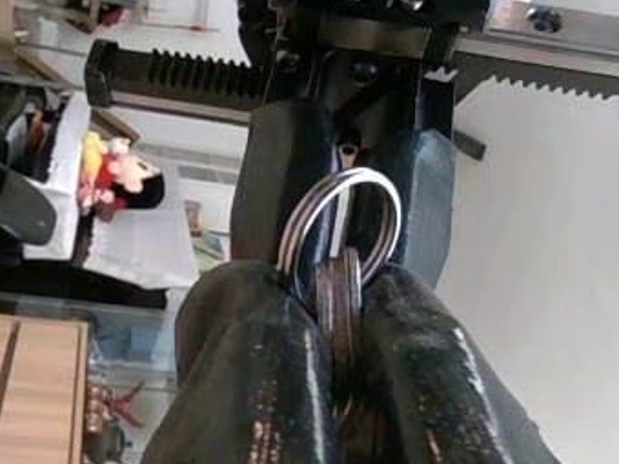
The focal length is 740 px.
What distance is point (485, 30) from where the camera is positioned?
0.464 feet

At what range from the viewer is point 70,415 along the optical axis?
1.31m

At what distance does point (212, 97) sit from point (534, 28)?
6.9 centimetres

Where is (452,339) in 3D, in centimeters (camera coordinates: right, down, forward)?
(1.4, 1.1, 7.3)

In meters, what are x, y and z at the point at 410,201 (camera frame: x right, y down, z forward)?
(0.017, -0.005, 0.128)

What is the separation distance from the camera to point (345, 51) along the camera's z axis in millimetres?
142

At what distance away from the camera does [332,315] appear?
8.1 centimetres

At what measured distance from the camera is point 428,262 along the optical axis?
12.9 cm

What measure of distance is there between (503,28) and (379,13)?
0.03m

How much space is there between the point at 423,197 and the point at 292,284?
5.4 centimetres

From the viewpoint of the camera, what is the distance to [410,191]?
0.13 meters

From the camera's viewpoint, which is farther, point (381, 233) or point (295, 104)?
point (295, 104)

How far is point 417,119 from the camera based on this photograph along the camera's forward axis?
0.14 m

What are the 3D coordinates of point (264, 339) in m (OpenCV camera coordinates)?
(-0.004, 0.010, 0.069)

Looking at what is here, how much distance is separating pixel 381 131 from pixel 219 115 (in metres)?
0.04

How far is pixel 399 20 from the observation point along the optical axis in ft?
0.43

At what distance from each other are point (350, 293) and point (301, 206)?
0.064 ft

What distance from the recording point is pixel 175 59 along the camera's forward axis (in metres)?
0.17

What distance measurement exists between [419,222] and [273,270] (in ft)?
0.16
